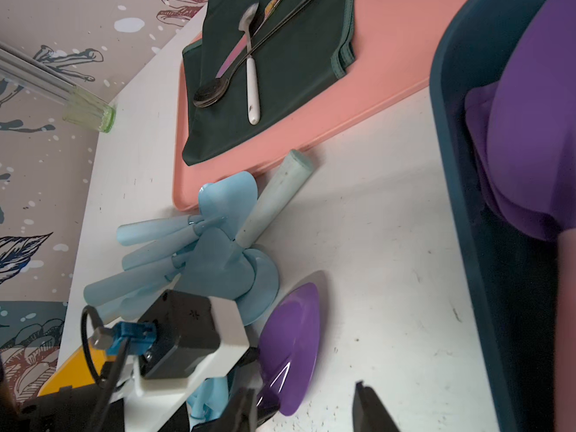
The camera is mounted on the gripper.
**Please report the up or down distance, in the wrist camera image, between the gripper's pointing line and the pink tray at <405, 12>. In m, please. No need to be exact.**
Measured in the wrist cam image, the pink tray at <405, 12>'s vertical distance from the end effector's aim line is 0.13 m up.

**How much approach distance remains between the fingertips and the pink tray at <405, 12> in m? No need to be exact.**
Along the gripper's pointing direction, the pink tray at <405, 12> lies ahead of the fingertips by 0.23 m.

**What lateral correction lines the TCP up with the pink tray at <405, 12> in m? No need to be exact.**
Centering the tool tip on the pink tray at <405, 12> calls for a sideways translation of 0.09 m right.

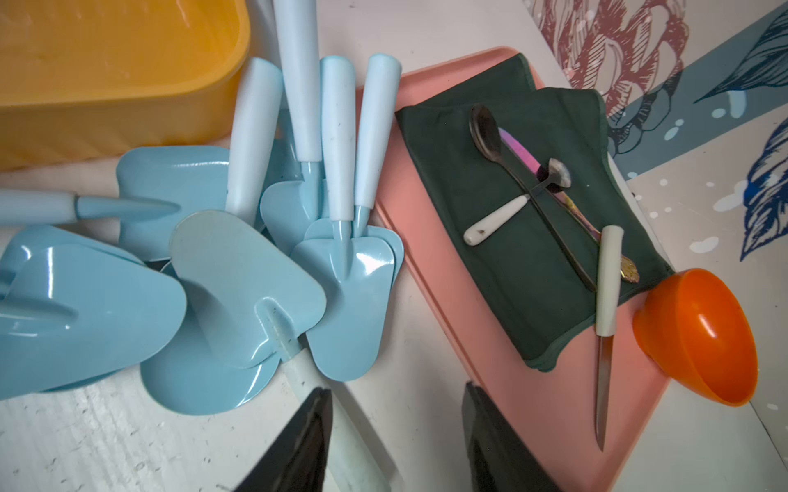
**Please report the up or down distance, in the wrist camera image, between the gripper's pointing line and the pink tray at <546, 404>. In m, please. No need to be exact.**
Measured in the wrist cam image, the pink tray at <546, 404>'s vertical distance from the end effector's aim line is 0.13 m down.

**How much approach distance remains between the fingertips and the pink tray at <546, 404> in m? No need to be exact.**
Along the gripper's pointing direction, the pink tray at <546, 404> lies ahead of the fingertips by 0.09 m.

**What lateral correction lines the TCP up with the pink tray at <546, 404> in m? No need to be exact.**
Centering the tool tip on the pink tray at <546, 404> calls for a sideways translation of 0.13 m right.

